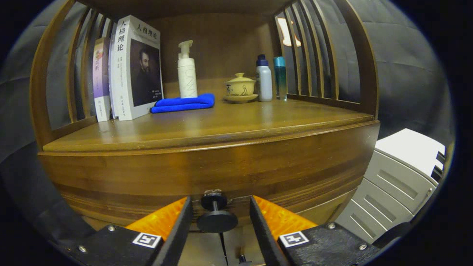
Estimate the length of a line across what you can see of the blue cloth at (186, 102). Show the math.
True span ≈ 14.0 cm
Endpoints: (151, 107), (214, 99)
Span in pixels = √((214 - 151)² + (107 - 99)²) = 64 px
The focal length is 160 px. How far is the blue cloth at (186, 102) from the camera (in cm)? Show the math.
Distance from the camera = focal length × true span / span in pixels = 160 × 14.0 / 64 = 35.0 cm
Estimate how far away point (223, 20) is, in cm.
40.2
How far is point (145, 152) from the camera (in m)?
0.13
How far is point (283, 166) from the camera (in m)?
0.15
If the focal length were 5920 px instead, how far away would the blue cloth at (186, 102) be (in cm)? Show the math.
Distance from the camera = focal length × true span / span in pixels = 5920 × 14.0 / 64 = 1295.0 cm
